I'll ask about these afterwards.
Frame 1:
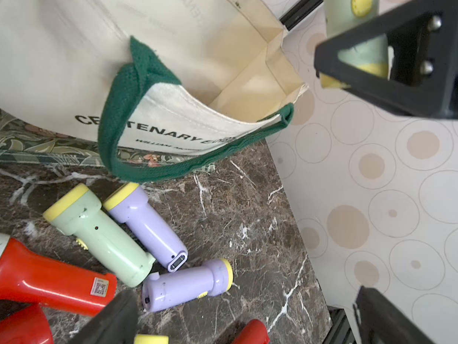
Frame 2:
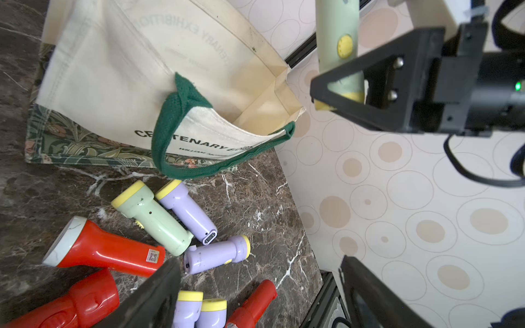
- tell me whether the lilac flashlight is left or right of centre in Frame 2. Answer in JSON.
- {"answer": "left"}
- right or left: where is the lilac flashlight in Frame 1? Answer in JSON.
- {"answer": "left"}
